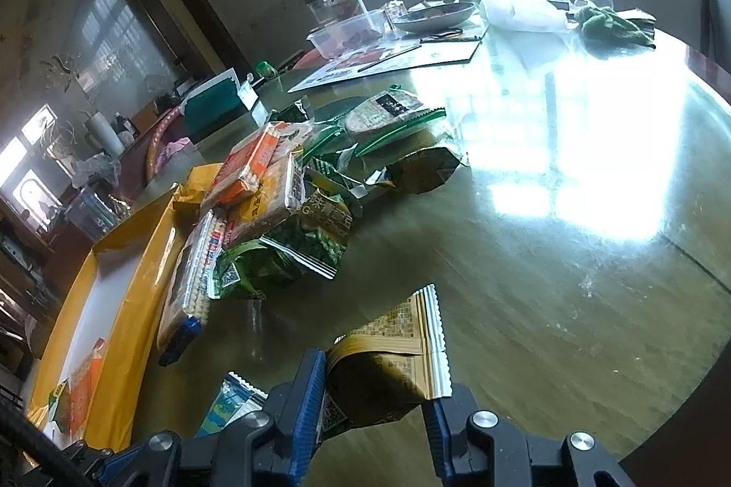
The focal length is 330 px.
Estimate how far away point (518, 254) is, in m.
0.19
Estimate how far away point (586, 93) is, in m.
0.25
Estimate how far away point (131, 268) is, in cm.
33.0
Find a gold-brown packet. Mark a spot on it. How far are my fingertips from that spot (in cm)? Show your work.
Where the fingertips would meet: pixel (373, 363), depth ≈ 12.9 cm
Gold-brown packet: pixel (390, 364), depth ≈ 10.0 cm
Forward = object depth - fingertip depth = 10.0 - 12.9 = -2.9 cm
Right of the fingertips ≈ 0.5 cm
Down from the fingertips ≈ -0.7 cm
Distance = √(forward² + right² + down²) = √((-2.9)² + 0.5² + (-0.7)²) = 3.0 cm
